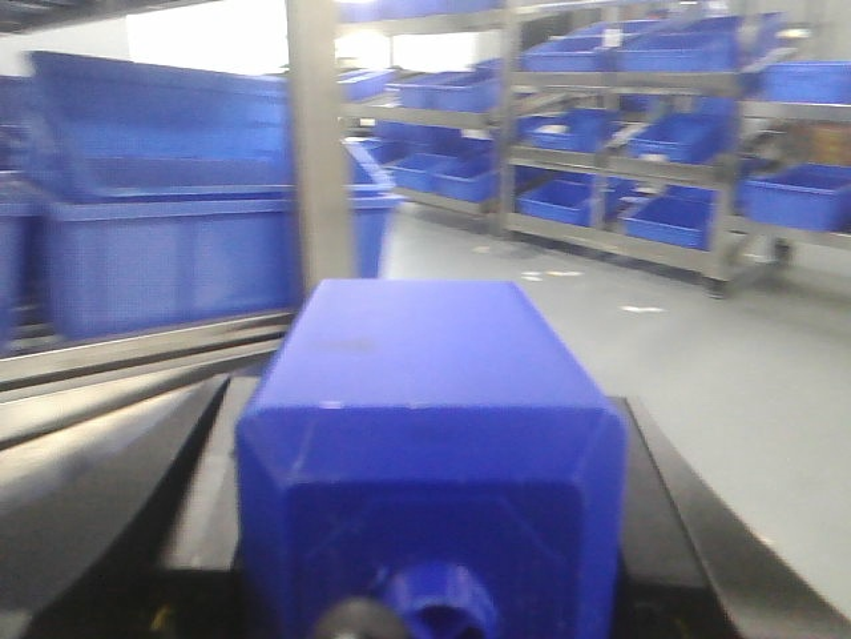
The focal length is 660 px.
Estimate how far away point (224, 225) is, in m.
0.765
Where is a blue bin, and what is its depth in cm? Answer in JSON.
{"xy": [471, 511], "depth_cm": 7.0}
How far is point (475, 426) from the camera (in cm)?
7.3
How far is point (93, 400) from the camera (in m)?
0.713
